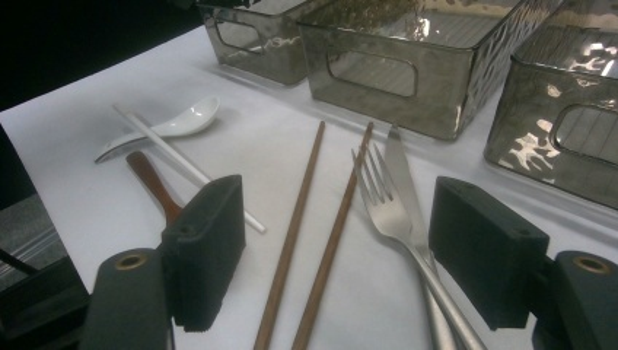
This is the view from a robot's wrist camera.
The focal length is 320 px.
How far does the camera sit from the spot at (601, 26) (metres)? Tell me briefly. Looking through the camera, the spot at (601, 26) is about 0.336 m away.
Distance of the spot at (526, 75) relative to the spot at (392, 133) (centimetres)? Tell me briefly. The spot at (392, 133) and the spot at (526, 75) are 10.3 cm apart.
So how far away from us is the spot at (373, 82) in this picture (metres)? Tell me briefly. Relative to the camera, the spot at (373, 82) sits at a depth of 0.258 m.
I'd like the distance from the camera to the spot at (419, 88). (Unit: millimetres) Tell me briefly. The z-distance from the camera to the spot at (419, 88) is 231 mm.
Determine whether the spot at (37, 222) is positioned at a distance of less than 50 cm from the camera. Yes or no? no
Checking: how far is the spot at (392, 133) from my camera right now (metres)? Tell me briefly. From the viewpoint of this photo, the spot at (392, 133) is 0.258 m away.
